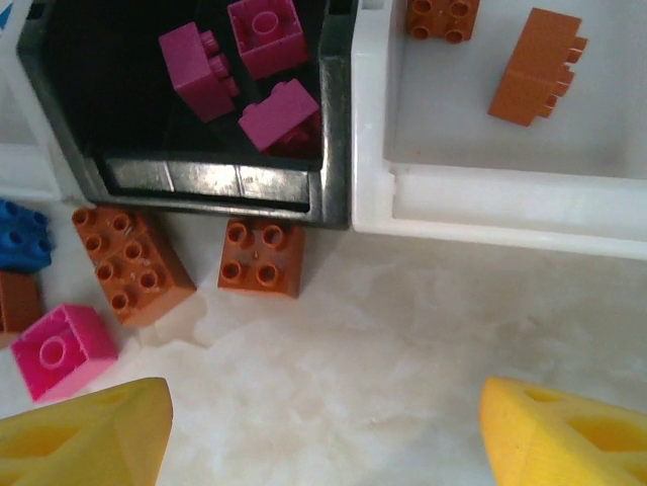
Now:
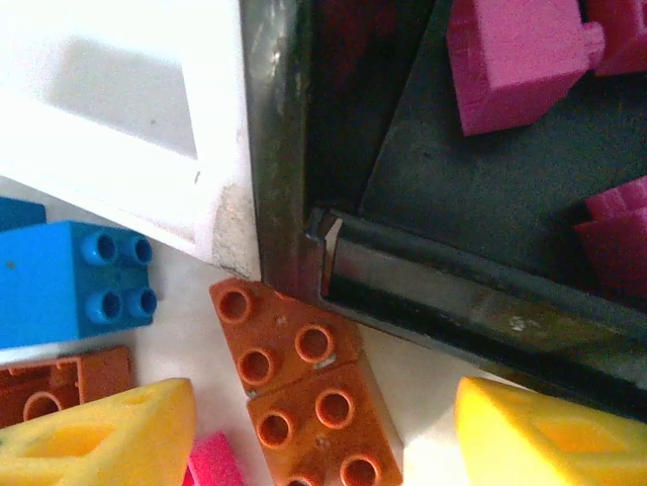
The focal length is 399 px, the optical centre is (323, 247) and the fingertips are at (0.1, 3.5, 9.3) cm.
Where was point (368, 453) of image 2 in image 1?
[150, 269]
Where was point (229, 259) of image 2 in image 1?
[68, 191]
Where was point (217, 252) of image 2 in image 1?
[62, 189]
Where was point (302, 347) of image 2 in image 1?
[115, 226]
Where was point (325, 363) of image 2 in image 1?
[127, 232]
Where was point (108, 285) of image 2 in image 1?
[13, 228]
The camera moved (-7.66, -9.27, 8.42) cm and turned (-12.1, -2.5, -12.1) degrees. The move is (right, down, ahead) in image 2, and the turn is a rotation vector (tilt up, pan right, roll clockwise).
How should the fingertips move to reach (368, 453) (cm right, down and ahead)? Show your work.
In image 1: (150, 269)
Lens distortion: small
Corrected for the turn = (150, 269) rotated by (12.1, 2.5, 12.1) degrees = (175, 150)
Parallax in y = 150 − 453 = -303 px
Pixels from centre = 150 − 247 = -97 px
Depth = (focal length × move down − pixels from centre × move ahead) / parallax = (399 × (-9.27) − (-97) × 8.42) / (-303) = (-3698.73 − (-816.74)) / (-303) = -2881.99 / (-303) = 9.5 cm
Right of the camera = (x − centre x) × depth / focal length = (368 − 323) × 9.5 / 399 = 1.1 cm
Down from the camera = (y − centre y) × depth / focal length = (453 − 247) × 9.5 / 399 = 4.9 cm
From the fingertips = (right, down, depth) − fingertips = (1.1, 4.9, 9.5) − (0.1, 3.5, 9.3) = (1.0, 1.4, 0.2) cm
Would closing now pinch that exact spot? maybe
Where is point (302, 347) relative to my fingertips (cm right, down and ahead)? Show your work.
In image 1: (115, 226)
Lens distortion: small
Corrected for the turn = (115, 226) rotated by (12.1, 2.5, 12.1) degrees = (146, 98)
Parallax in y = 98 − 347 = -249 px
Pixels from centre = 98 − 247 = -149 px
Depth = (focal length × move down − pixels from centre × move ahead) / parallax = (399 × (-9.27) − (-149) × 8.42) / (-249) = (-3698.73 − (-1254.58)) / (-249) = -2444.15 / (-249) = 9.8 cm
Right of the camera = (x − centre x) × depth / focal length = (302 − 323) × 9.8 / 399 = -0.5 cm
Down from the camera = (y − centre y) × depth / focal length = (347 − 247) × 9.8 / 399 = 2.5 cm
From the fingertips = (right, down, depth) − fingertips = (-0.5, 2.5, 9.8) − (0.1, 3.5, 9.3) = (-0.6, -1.0, 0.5) cm
Would closing now pinch that exact spot? maybe
